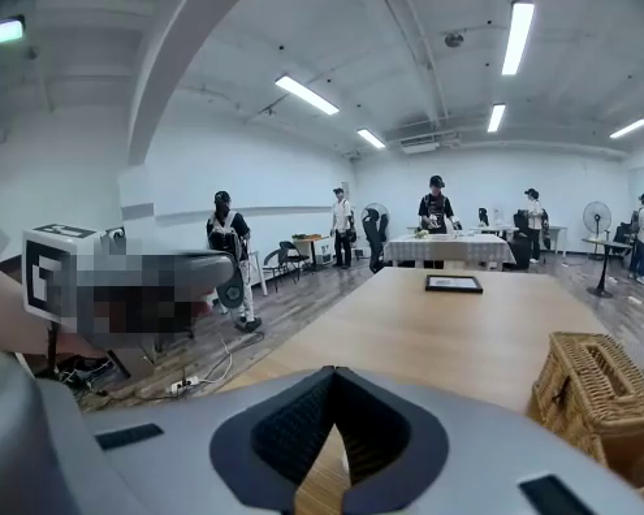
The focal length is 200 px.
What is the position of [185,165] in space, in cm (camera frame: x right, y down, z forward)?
(-224.0, -153.7, 279.0)

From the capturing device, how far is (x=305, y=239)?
488.6 cm

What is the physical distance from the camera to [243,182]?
3727 millimetres

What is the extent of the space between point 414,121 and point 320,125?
257.6 centimetres

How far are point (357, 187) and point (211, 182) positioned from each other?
16.370 feet

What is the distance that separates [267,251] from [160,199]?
230.5 centimetres

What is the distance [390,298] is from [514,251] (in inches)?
170.13

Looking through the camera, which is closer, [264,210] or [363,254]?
[264,210]

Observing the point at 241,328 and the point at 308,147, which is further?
the point at 308,147

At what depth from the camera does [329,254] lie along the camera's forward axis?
597.8 cm

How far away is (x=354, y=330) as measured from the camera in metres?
0.494

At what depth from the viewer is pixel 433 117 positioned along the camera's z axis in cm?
407.7

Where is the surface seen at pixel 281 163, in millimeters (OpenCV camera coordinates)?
(-961, -2235, 4454)

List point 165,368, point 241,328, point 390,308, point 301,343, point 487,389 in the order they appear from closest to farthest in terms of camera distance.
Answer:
point 487,389 < point 301,343 < point 390,308 < point 165,368 < point 241,328

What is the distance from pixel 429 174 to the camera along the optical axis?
5.349m

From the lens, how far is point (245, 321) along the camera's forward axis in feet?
7.995

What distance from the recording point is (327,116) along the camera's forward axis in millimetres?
4196

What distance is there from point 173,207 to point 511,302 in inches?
149.87

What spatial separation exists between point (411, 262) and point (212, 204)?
3.371m

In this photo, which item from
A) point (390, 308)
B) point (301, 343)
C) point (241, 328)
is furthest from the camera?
point (241, 328)

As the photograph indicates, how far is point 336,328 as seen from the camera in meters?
0.523

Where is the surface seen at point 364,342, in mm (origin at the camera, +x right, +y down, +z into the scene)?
(102, 204, 436)

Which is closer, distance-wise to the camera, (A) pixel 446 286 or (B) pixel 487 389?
(B) pixel 487 389
